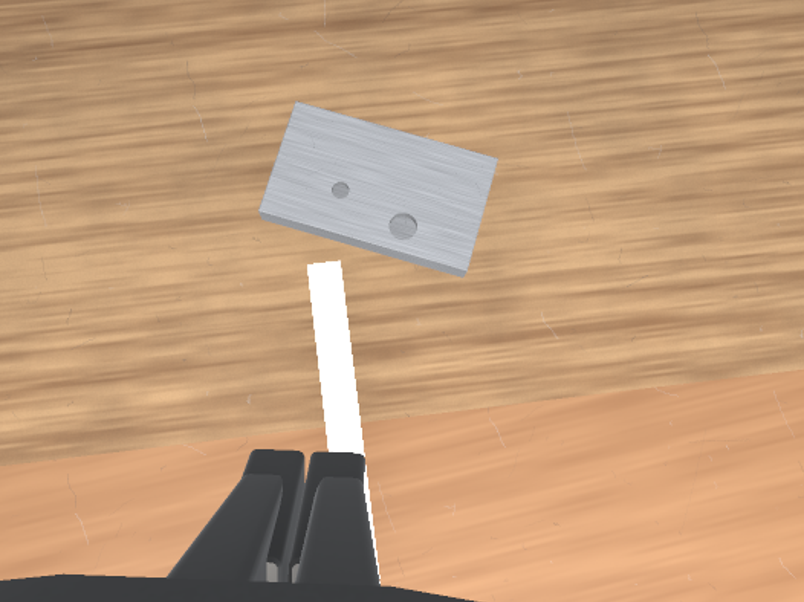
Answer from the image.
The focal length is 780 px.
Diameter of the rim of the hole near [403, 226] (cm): 1.4 centimetres
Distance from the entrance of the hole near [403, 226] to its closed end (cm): 0.6 centimetres
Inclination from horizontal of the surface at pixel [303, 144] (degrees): 0 degrees
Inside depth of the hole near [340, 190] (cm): 0.4 centimetres
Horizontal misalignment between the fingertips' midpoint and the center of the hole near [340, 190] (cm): 13.0 centimetres
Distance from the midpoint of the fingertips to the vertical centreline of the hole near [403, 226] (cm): 11.6 centimetres
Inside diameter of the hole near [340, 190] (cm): 0.9 centimetres
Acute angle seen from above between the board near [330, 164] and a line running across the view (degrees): 16 degrees
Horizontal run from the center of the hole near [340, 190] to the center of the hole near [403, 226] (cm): 3.5 centimetres
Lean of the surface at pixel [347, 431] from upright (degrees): 90 degrees
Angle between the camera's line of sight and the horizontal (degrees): 78 degrees
